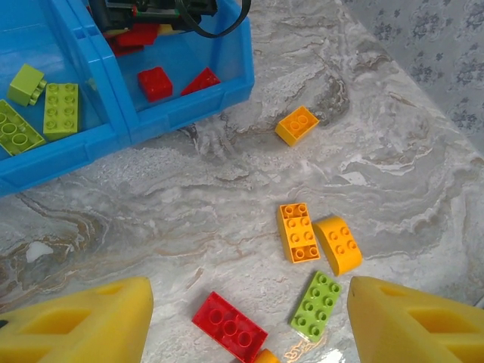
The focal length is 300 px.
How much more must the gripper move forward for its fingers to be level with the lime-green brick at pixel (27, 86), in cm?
about 24.5 cm

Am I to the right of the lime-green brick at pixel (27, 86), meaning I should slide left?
yes

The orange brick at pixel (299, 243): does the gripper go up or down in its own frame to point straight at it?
down

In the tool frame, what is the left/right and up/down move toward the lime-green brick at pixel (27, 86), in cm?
left 23.0 cm, up 3.0 cm

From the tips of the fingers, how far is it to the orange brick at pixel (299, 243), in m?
about 0.230 m

